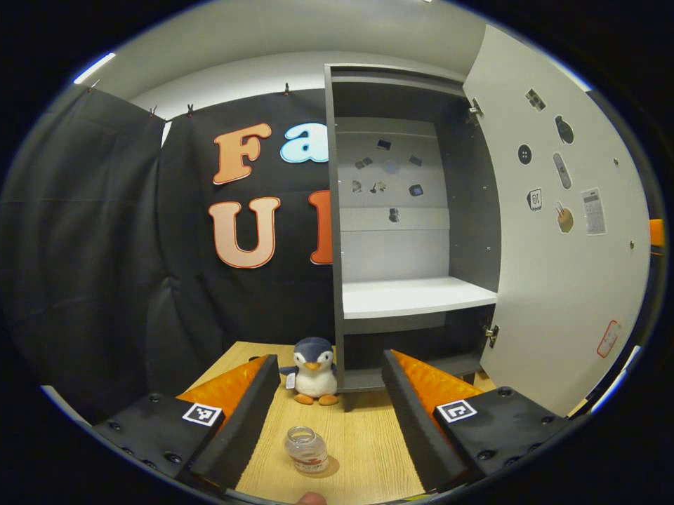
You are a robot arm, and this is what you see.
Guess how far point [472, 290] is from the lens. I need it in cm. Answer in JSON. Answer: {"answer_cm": 47.7}
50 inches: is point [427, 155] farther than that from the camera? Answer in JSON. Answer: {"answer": false}
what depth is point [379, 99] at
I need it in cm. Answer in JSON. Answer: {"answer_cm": 49.0}
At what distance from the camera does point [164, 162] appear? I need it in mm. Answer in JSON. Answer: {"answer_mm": 792}
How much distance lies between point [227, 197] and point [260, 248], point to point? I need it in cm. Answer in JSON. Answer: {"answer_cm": 30.7}
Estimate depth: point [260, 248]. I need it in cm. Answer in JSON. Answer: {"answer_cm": 87.6}
